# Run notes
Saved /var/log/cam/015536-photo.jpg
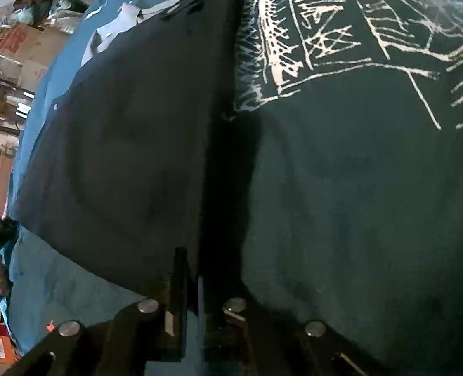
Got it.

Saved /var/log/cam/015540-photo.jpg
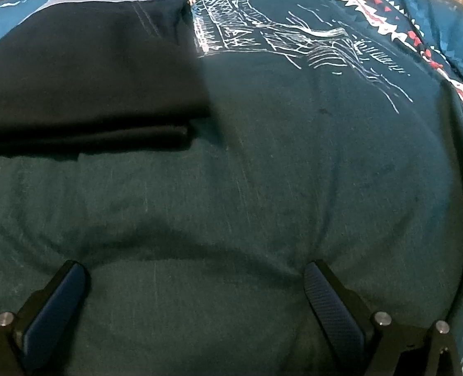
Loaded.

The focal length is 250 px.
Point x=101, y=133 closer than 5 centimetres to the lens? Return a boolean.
false
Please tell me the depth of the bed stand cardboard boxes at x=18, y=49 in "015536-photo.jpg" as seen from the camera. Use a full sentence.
The bed stand cardboard boxes at x=18, y=49 in "015536-photo.jpg" is at a depth of 119.6 centimetres.
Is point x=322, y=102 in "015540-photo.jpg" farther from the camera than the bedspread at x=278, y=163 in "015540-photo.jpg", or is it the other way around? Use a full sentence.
Of point x=322, y=102 in "015540-photo.jpg" and the bedspread at x=278, y=163 in "015540-photo.jpg", the one farther from the camera is point x=322, y=102 in "015540-photo.jpg".
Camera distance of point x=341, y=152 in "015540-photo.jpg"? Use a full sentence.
The estimated depth of point x=341, y=152 in "015540-photo.jpg" from the camera is 13.5 centimetres.
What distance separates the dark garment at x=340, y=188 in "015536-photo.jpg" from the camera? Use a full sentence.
The dark garment at x=340, y=188 in "015536-photo.jpg" sits 8.2 centimetres from the camera.
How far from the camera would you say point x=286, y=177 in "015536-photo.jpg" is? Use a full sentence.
Point x=286, y=177 in "015536-photo.jpg" appears at a camera distance of 10.0 centimetres.
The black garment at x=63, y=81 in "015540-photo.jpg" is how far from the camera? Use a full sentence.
Along the camera's viewing axis, the black garment at x=63, y=81 in "015540-photo.jpg" is 13.7 centimetres out.
